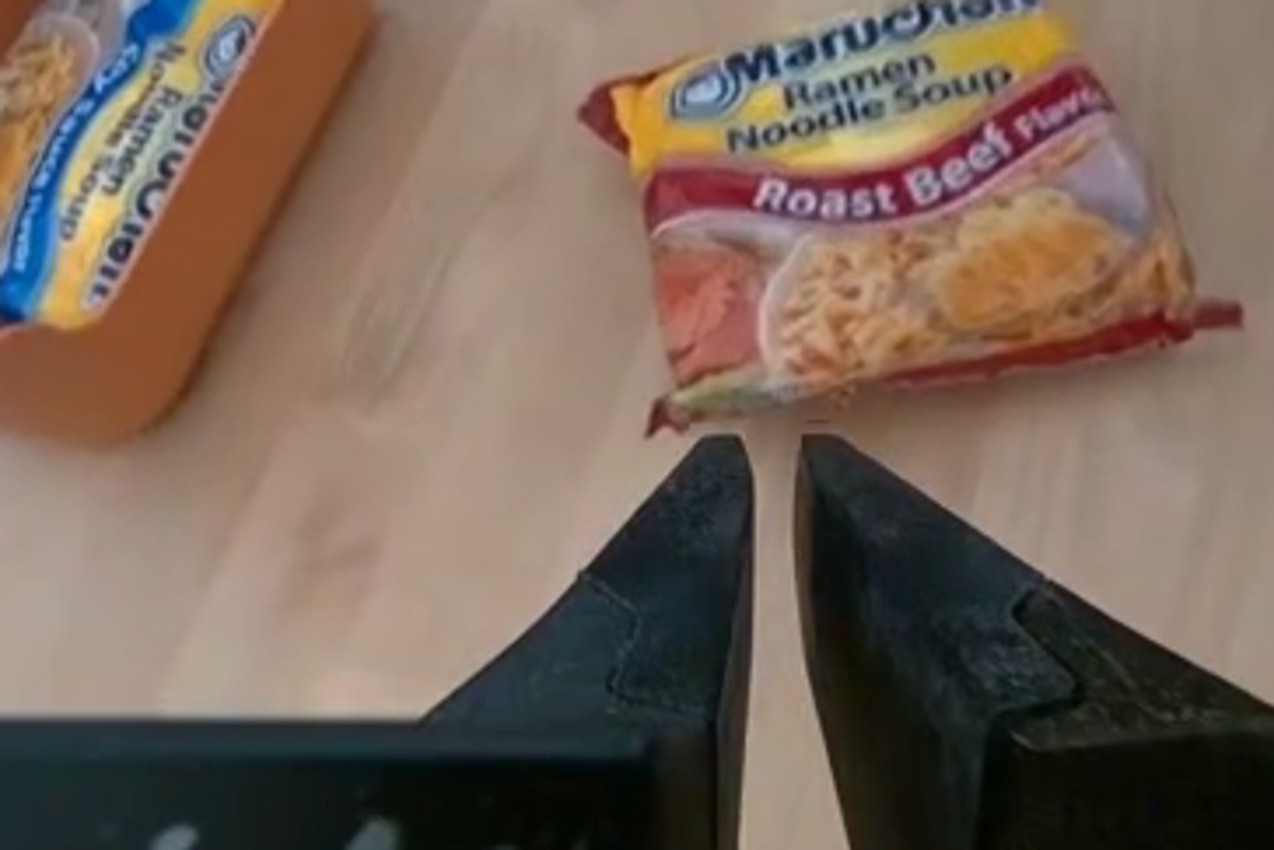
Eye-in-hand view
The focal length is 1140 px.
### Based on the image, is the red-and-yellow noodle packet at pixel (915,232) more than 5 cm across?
Yes.

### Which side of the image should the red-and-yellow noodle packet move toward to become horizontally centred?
Left.

